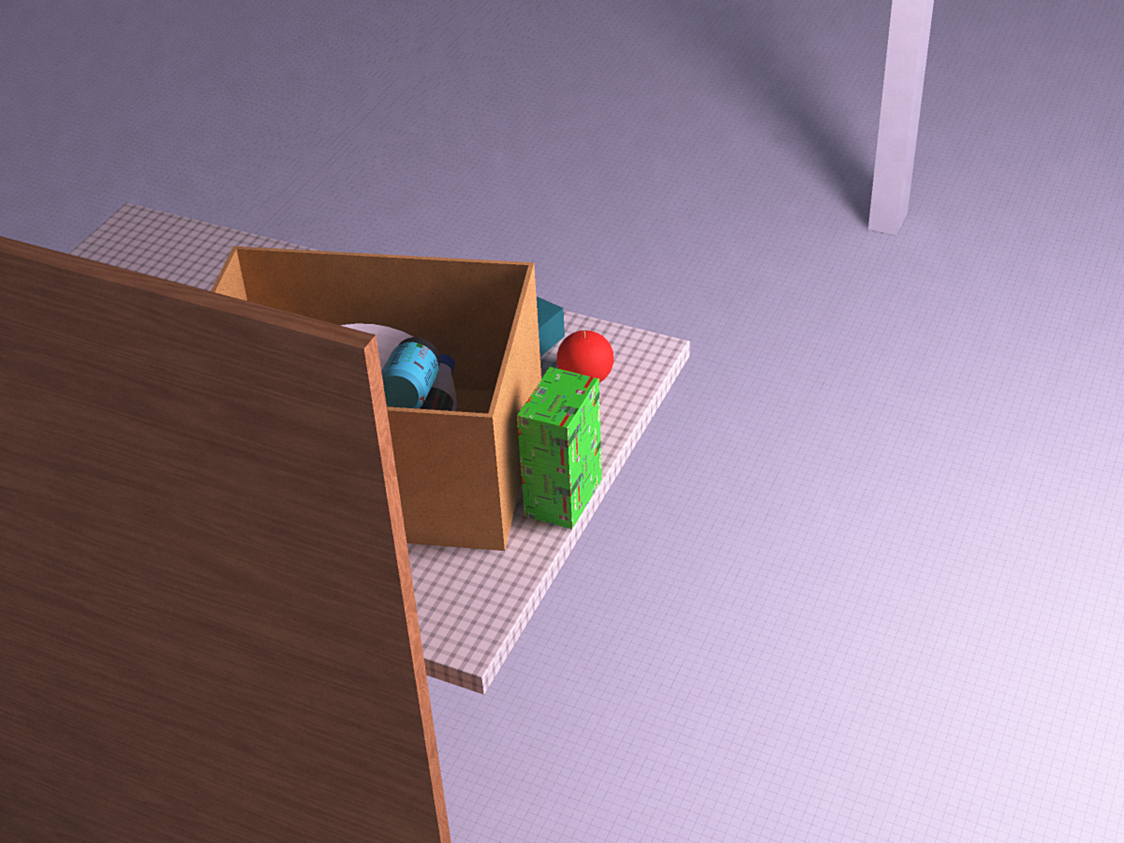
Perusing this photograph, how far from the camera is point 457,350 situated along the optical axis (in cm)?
216.7

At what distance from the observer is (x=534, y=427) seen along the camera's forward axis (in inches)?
75.37

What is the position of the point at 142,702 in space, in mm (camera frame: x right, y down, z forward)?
(-495, 332, 1902)

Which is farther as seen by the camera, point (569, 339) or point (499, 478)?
point (569, 339)

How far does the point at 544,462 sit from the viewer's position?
194.6cm

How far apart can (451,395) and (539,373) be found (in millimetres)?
186

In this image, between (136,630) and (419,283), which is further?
(419,283)

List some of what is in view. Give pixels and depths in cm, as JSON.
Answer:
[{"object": "box", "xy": [560, 447], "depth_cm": 191.8}]

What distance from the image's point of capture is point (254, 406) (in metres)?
1.450

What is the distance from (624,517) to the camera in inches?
117.19

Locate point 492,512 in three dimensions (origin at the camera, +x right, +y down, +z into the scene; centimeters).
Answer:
(-8.4, 11.0, 194.1)

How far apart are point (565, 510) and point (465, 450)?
178 millimetres

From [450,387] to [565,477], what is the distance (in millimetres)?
198

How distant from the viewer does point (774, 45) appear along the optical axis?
427.0cm

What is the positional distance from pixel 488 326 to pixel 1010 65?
2.500 meters

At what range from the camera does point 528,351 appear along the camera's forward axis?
2063 millimetres

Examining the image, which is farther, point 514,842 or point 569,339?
point 514,842

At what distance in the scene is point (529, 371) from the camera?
208.2cm
